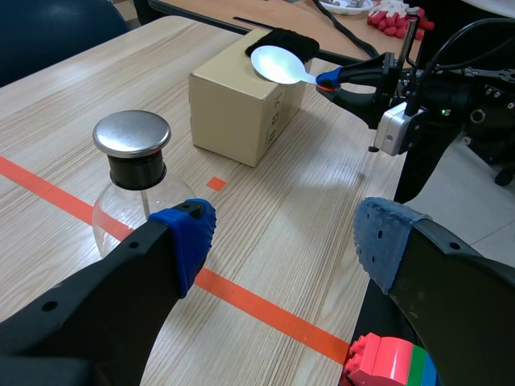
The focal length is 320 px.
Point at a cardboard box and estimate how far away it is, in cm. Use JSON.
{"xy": [234, 105], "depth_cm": 37.0}
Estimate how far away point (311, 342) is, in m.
0.28
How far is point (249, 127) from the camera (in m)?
0.38
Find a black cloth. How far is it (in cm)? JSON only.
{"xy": [283, 39], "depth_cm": 42.2}
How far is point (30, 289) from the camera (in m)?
0.28
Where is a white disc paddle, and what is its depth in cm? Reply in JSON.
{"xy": [273, 63], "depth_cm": 38.4}
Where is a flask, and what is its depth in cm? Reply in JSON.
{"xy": [133, 172], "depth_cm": 21.7}
